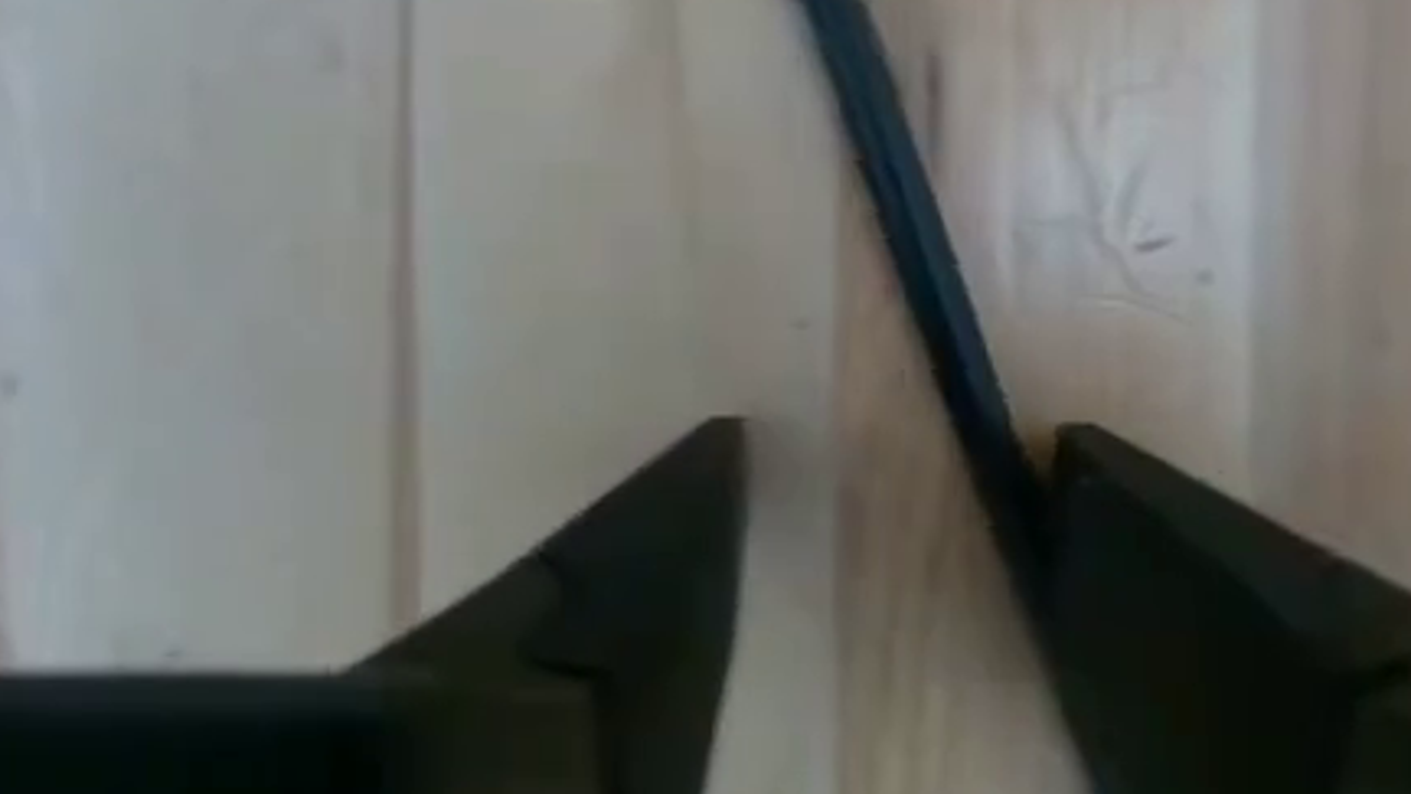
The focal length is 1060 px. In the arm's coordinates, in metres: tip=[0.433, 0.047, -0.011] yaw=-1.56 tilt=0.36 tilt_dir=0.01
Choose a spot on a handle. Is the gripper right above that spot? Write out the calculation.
Handle: at (935, 312)
Where the gripper would land: (903, 463)
Offset right in the image ≈ 0.003 m
Offset up in the image ≈ 0.015 m
Image right, in the arm's axes = (cos(yaw), sin(yaw)) = (cos(-1.56), sin(-1.56)) = (0.011, -1.000)
Image up, in the arm's axes = (-sin(yaw), cos(yaw)) = (1.000, 0.011)
Move = offset right · image right + offset up · image up = 0.003 · (0.011, -1.000) + 0.015 · (1.000, 0.011) = (0.015, -0.003) m
Target = tip + move = (0.433, 0.047) + (0.015, -0.003) = (0.448, 0.044) m
Length of the move = √(0.015² + (-0.003)²) = 0.015 m
Lined up (within 0.02 m)? 0.015 < 0.02, so yes
